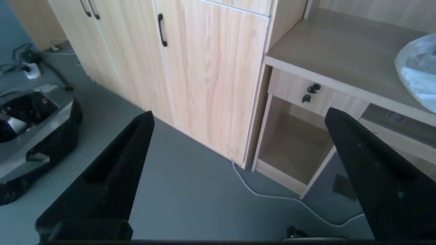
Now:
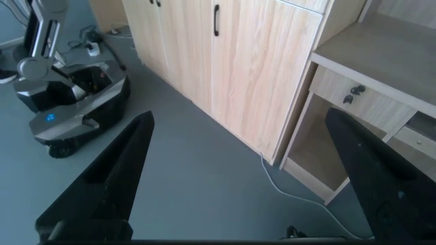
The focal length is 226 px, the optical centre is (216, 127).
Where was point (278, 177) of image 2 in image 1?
[251, 179]
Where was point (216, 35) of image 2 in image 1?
[165, 45]
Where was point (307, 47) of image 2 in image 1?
[259, 50]
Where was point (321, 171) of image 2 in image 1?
[291, 168]
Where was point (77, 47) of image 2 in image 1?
[11, 71]
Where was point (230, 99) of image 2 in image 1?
[191, 109]
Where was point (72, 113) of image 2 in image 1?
[13, 150]
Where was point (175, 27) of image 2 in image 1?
[120, 40]
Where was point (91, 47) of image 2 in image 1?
[29, 69]
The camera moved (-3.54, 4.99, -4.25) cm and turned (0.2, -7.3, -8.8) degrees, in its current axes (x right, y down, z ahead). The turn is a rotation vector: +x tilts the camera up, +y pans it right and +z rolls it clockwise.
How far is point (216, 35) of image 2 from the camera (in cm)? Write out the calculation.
Match in image 1: (165, 45)
Lens distortion: small
Without the rotation = (165, 45) rotated by (-0.2, 7.3, 8.8) degrees = (207, 43)
Shift in x = 207 - 216 = -9 px, too small to triangulate
Depth: about 91.8 cm
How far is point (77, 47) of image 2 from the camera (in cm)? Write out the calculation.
Match in image 1: (11, 71)
Lens distortion: small
Without the rotation = (11, 71) rotated by (-0.2, 7.3, 8.8) degrees = (68, 51)
Shift in x = 68 - 77 = -9 px, too small to triangulate
Depth: about 176.4 cm
